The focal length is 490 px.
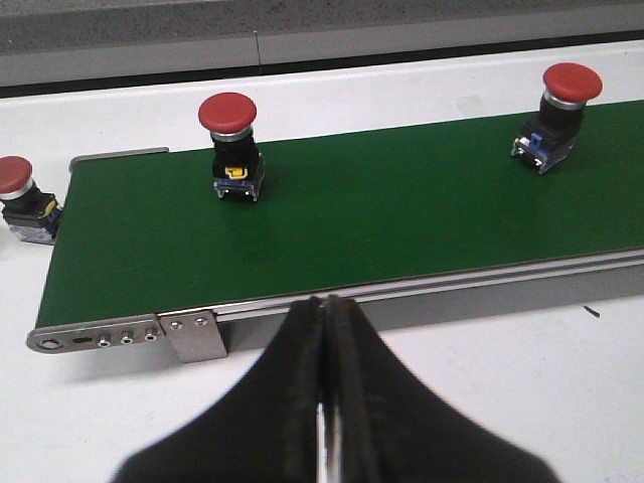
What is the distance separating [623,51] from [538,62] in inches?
4.27

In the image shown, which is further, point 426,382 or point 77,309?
point 426,382

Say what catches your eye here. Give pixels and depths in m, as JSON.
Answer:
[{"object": "white counter", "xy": [482, 371], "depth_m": 0.358}, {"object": "green conveyor belt", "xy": [401, 215], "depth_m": 0.360}]

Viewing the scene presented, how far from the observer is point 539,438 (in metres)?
0.33

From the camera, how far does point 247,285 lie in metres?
0.33

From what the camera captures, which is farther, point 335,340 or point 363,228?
point 363,228

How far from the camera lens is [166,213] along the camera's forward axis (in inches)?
14.39

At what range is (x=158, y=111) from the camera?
544mm

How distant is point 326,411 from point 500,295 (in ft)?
1.06

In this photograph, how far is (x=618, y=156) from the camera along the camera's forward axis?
395 mm

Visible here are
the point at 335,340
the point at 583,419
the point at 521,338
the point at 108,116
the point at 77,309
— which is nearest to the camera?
the point at 335,340

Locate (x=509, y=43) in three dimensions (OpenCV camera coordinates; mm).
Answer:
(225, -214, 603)

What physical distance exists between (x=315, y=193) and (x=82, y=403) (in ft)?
0.72

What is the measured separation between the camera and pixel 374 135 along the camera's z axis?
1.370ft

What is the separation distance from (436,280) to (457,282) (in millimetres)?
16

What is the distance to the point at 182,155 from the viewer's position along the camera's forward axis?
405 mm

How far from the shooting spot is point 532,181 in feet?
1.24

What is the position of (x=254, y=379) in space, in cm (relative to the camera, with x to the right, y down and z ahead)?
(-1.1, 2.5, 7.9)
